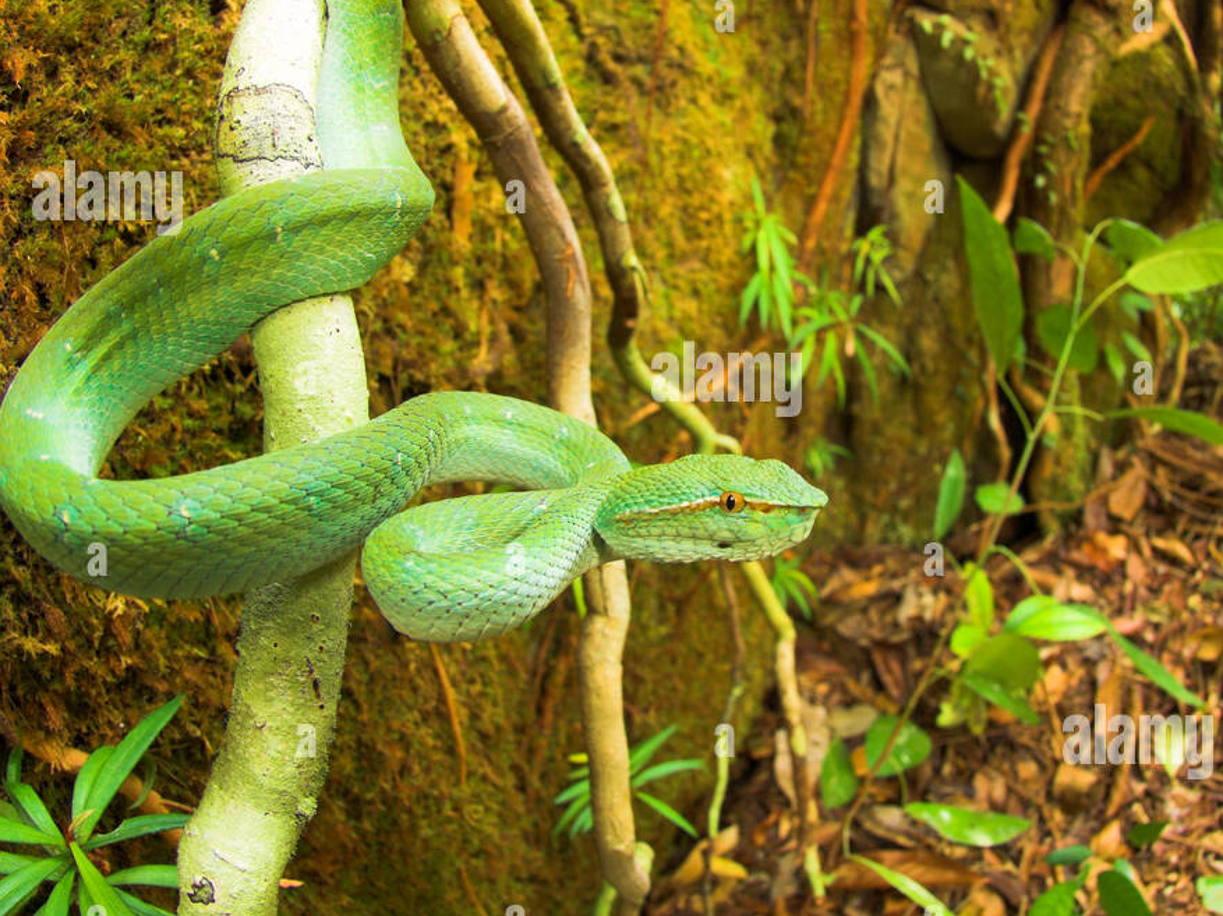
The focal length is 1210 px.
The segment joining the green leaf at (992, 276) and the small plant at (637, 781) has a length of 284 millimetres.
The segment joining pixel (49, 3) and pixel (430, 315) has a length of 165 millimetres.
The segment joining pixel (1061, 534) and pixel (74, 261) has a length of 511 millimetres.
